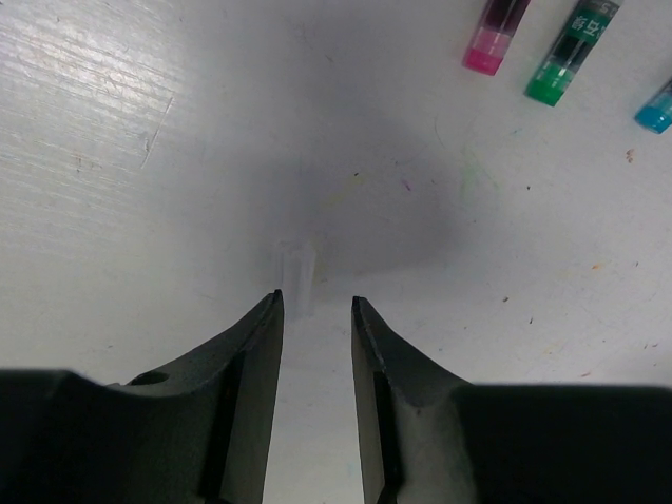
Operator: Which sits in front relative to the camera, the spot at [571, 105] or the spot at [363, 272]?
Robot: The spot at [571, 105]
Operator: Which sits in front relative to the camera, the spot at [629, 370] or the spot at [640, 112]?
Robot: The spot at [640, 112]
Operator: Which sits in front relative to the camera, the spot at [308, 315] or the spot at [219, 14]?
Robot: The spot at [219, 14]
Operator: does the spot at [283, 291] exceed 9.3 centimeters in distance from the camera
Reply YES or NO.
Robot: YES
